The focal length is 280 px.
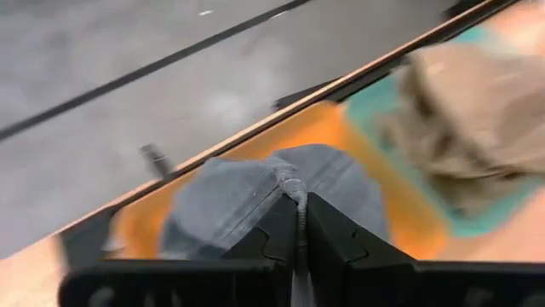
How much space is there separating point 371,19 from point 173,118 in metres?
1.484

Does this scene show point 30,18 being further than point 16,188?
Yes

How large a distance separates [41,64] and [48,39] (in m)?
0.221

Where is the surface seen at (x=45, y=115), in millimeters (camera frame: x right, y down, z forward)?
(-1224, -216, 1455)

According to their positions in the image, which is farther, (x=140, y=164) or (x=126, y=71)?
(x=126, y=71)

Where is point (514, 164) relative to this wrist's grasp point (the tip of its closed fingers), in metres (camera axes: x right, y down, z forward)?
(0.185, -0.012, 0.112)

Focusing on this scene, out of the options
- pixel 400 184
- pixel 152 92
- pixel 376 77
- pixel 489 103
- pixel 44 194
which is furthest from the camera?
pixel 152 92

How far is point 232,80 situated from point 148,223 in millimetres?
1424

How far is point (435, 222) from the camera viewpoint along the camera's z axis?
0.842ft

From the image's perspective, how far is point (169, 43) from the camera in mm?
1761

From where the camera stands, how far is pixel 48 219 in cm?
117.2

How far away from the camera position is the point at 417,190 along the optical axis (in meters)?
0.270

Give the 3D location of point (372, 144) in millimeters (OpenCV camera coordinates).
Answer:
(108, -13, 305)

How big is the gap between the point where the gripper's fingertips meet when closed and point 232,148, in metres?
0.219

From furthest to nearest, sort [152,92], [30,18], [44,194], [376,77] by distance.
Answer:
[30,18] > [152,92] > [44,194] > [376,77]

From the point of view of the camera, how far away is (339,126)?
32.7cm

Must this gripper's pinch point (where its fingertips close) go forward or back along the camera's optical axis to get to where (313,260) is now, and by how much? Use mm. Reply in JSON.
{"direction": "back", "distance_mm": 21}

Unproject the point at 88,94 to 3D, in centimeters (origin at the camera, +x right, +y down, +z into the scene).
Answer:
(-104.0, -34.5, 152.6)

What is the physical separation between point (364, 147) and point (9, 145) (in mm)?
1774

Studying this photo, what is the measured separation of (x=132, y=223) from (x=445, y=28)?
0.551 metres

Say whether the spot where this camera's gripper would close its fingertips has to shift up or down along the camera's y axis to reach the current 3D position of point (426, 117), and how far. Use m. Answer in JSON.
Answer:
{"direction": "up", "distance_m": 0.060}

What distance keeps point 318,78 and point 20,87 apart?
66.70 inches

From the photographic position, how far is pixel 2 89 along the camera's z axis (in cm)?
154.1

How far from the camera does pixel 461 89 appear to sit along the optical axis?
9.17 inches

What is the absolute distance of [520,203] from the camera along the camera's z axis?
319 mm

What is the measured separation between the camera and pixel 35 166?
1.305 m

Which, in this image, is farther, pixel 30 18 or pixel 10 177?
pixel 30 18
